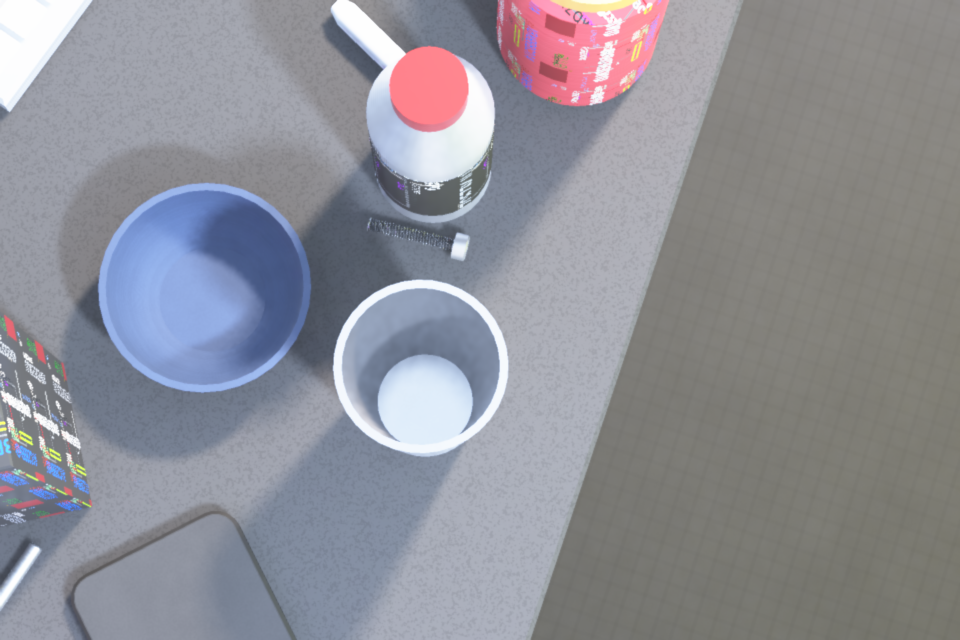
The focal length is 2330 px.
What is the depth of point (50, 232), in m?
1.005
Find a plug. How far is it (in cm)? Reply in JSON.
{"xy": [366, 33], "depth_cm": 100.7}
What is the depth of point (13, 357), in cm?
86.5
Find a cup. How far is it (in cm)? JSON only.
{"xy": [420, 367], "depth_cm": 99.3}
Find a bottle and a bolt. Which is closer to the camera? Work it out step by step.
Bottle: pixel (431, 134), depth ≈ 89.2 cm
Bolt: pixel (419, 236), depth ≈ 99.7 cm
Comparison: 89.2 < 99.7
Closer to the camera: bottle
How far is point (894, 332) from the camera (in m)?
1.732
